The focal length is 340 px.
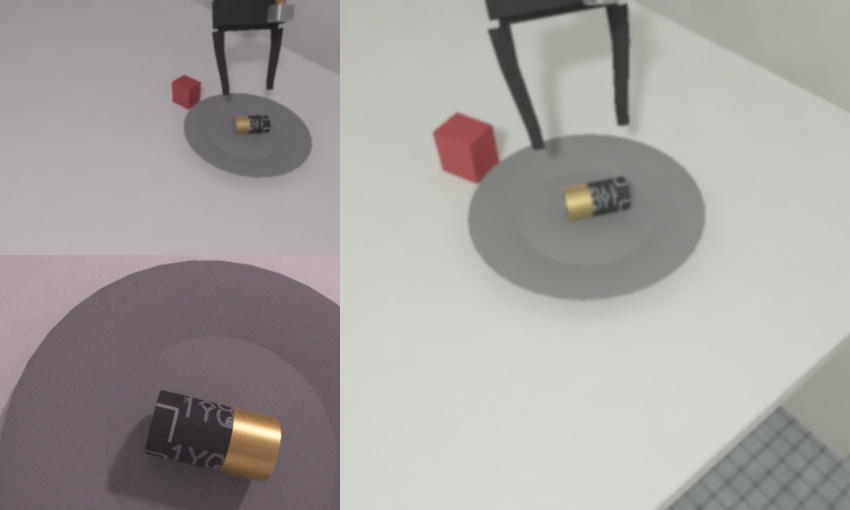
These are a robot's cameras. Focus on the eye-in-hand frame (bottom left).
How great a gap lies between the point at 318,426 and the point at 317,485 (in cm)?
3.4

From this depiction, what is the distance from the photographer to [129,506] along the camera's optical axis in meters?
0.173

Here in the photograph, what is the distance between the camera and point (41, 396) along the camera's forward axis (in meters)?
0.179

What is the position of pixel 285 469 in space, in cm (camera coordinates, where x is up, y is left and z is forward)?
(-4.8, -6.3, 18.4)

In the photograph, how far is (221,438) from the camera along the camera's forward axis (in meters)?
0.154

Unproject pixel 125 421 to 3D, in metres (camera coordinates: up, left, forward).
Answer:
(-0.022, 0.025, 0.187)

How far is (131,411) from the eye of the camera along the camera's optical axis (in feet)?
0.621

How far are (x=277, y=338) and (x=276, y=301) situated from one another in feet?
0.079

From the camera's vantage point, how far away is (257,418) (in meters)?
0.162

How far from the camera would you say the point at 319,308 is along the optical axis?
208 mm

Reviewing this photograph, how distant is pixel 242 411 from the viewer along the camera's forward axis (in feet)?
0.543

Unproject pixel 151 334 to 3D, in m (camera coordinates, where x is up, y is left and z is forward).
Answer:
(0.029, 0.011, 0.202)

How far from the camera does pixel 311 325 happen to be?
0.207 m

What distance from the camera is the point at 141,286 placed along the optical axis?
20.5 cm
